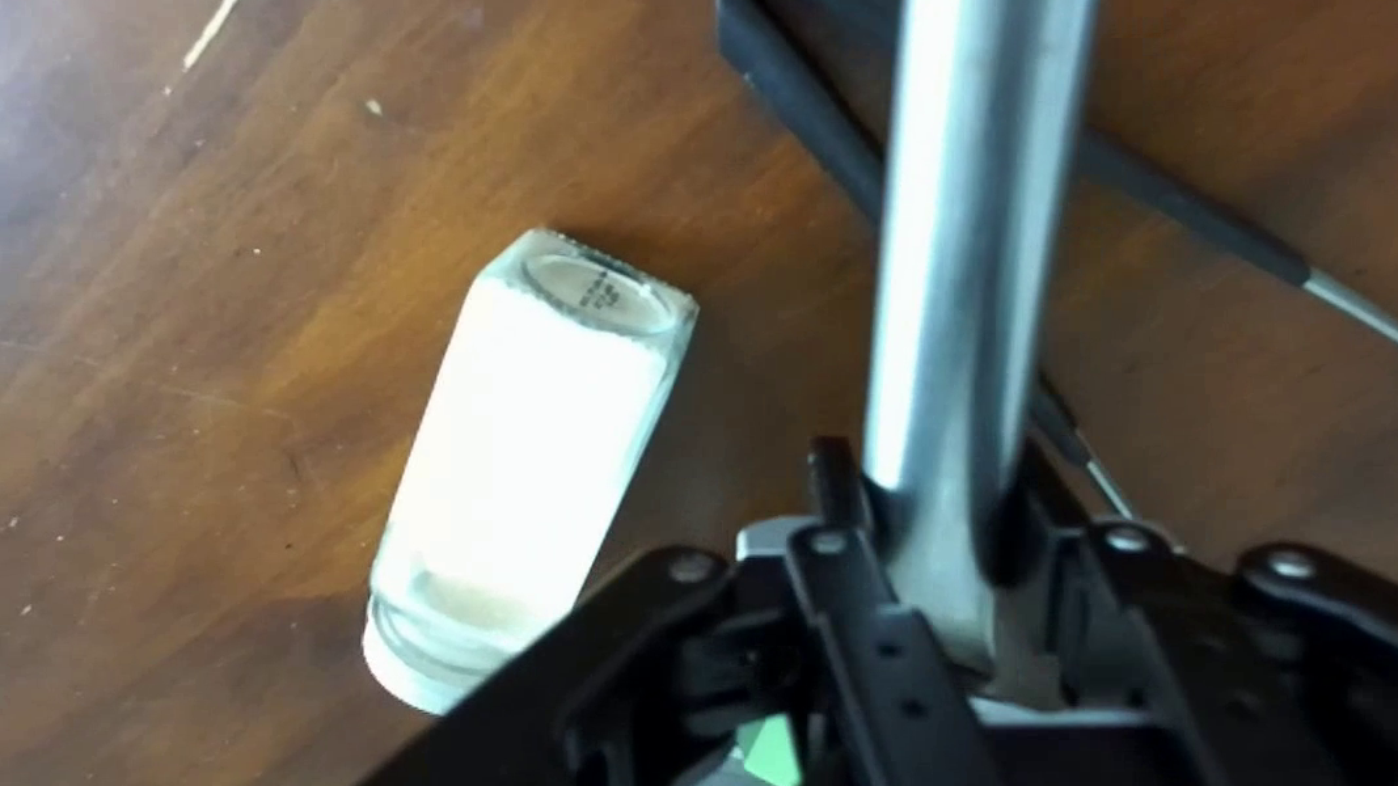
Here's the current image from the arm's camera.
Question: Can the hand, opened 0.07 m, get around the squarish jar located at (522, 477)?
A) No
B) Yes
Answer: B) Yes

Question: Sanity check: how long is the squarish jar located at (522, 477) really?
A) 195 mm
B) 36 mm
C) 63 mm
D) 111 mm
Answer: D) 111 mm

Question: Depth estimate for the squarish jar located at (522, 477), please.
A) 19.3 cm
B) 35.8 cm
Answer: A) 19.3 cm

